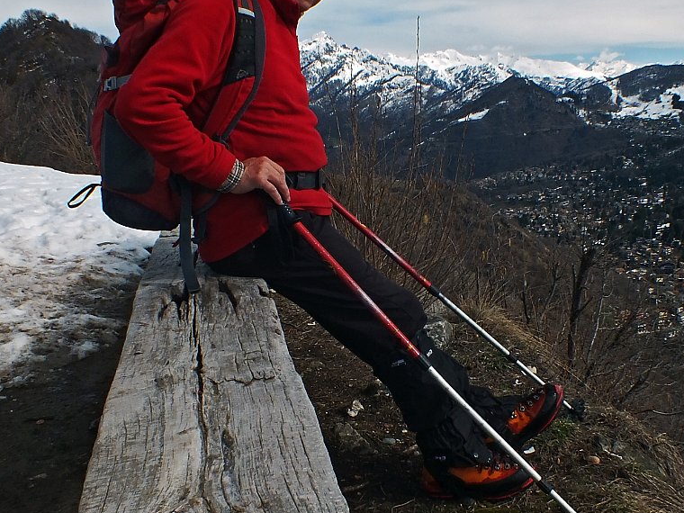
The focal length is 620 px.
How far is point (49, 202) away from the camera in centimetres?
727

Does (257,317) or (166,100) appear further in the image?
(257,317)

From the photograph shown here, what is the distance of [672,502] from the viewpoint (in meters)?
3.12

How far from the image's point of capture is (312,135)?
3092 mm

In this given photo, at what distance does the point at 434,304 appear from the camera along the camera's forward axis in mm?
6395

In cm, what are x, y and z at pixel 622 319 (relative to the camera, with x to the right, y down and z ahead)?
(588, 133, 1253)

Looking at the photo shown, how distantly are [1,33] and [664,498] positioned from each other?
7225 cm

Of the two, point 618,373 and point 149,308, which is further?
point 618,373

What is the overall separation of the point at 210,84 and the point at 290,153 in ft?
1.50

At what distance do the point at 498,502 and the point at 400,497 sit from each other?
1.58ft

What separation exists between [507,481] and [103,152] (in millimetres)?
2408

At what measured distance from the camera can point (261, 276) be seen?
119 inches

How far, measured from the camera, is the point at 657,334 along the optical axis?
17389mm

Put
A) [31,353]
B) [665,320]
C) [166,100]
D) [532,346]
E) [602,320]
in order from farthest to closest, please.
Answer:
1. [665,320]
2. [602,320]
3. [532,346]
4. [31,353]
5. [166,100]

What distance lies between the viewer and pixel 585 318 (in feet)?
44.0

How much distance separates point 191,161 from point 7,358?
2.38 meters

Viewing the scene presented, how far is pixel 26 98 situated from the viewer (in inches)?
993

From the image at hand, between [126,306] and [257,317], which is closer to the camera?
[257,317]

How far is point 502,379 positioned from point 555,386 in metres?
1.75

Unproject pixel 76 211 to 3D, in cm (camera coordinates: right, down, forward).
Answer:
(-282, -48, 701)

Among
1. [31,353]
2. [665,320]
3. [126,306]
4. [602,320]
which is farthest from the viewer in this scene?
[665,320]

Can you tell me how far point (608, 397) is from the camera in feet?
23.1

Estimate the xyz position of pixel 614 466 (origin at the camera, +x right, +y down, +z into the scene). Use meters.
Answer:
(1.58, 1.22, 3.44)
